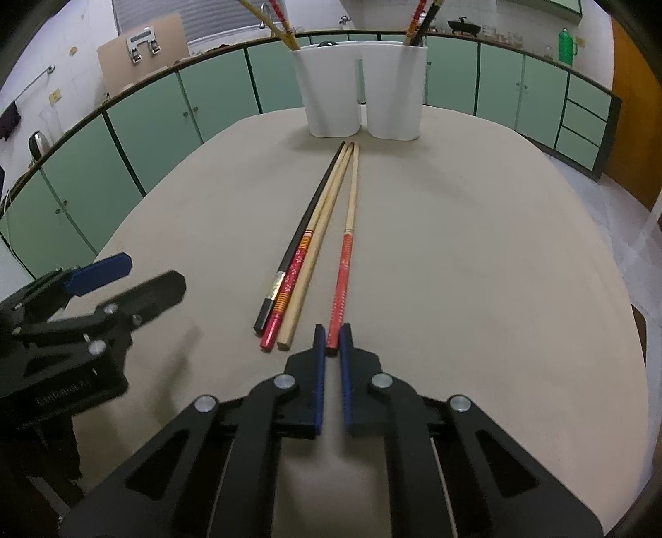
the table located at (x=476, y=248) depth - 153 millimeters
the red-handled chopstick located at (x=344, y=265) depth from viewpoint - 154 millimeters
point (x=186, y=403) depth - 110 millimeters
depth reading for point (x=240, y=259) - 173 millimeters
